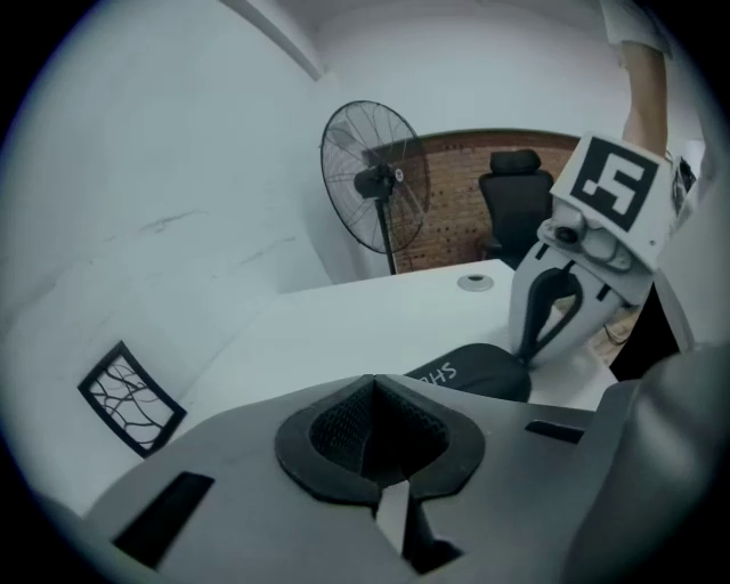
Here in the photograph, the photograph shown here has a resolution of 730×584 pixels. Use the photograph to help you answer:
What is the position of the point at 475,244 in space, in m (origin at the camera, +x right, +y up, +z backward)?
(1.035, 0.449, -1.521)

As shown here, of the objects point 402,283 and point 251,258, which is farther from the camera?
point 251,258

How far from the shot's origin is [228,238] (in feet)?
1.120

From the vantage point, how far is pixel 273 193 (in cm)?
50.5

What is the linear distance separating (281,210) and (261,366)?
20.78 inches

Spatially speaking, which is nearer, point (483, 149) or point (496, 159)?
point (496, 159)

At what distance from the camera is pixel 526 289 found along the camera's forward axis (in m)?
0.127

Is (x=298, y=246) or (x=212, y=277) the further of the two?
(x=298, y=246)

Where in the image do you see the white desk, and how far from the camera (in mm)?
(331,326), 285 mm

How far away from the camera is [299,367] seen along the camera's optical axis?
0.711 ft

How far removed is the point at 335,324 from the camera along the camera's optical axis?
0.287 m

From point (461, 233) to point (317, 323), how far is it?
166.3 cm

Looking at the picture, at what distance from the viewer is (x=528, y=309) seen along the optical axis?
0.121 metres

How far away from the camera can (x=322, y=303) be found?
1.199 feet

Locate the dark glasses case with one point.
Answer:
(477, 374)

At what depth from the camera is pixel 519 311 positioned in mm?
128

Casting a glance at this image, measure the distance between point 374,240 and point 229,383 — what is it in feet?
2.599

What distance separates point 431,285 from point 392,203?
2.404 feet

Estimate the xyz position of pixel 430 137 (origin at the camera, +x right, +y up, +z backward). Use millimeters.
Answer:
(519, 1312, -1146)
